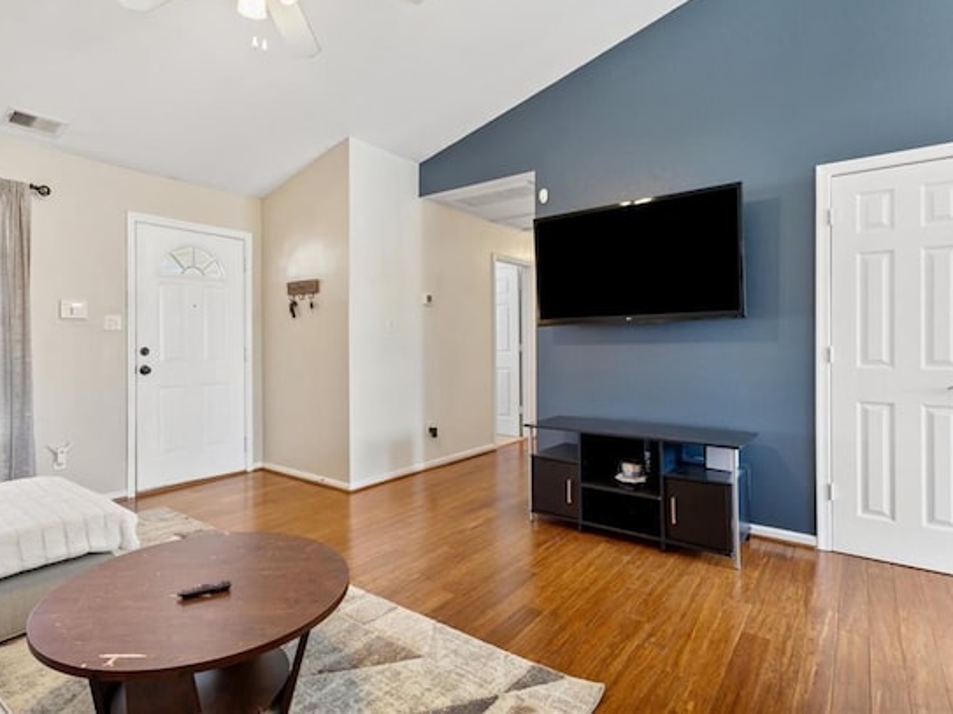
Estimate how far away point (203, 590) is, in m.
1.557
